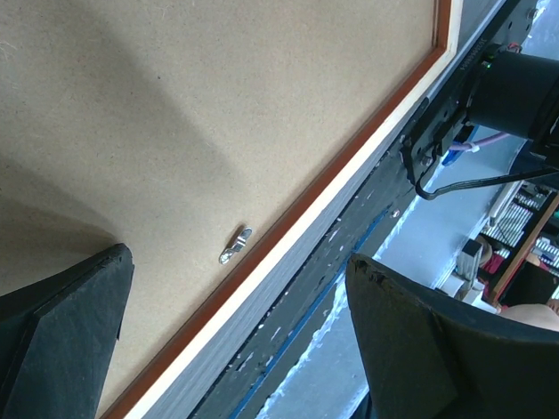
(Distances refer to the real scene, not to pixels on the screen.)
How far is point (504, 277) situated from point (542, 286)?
0.749 ft

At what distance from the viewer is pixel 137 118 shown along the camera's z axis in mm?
125

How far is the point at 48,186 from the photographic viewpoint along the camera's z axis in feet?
0.369

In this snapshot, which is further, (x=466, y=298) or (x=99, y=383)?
(x=466, y=298)

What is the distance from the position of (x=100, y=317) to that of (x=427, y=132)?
11.40 inches

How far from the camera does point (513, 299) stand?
228.8 cm

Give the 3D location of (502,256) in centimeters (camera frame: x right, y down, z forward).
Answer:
(134.7, 28.7, 246.0)

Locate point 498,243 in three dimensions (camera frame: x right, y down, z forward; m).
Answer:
(1.395, 0.217, 2.588)

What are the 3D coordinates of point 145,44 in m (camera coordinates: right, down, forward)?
(-0.042, -0.052, 0.116)

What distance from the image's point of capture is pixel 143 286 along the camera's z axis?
164 mm

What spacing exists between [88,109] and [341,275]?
0.278 meters

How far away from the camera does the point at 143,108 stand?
125mm

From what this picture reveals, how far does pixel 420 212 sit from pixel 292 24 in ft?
1.075

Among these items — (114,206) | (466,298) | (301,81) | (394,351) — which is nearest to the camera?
(394,351)

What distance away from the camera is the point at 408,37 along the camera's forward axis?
232 millimetres

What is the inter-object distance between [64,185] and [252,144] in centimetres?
8.3

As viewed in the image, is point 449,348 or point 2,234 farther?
point 2,234

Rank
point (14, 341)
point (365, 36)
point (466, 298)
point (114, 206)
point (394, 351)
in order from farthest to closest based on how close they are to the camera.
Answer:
point (466, 298), point (365, 36), point (114, 206), point (394, 351), point (14, 341)

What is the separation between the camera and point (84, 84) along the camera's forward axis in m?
0.107

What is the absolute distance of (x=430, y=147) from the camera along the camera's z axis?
34.4 cm

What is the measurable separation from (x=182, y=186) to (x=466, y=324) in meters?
0.112

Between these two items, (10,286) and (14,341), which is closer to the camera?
(14,341)

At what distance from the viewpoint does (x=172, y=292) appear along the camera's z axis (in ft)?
0.590
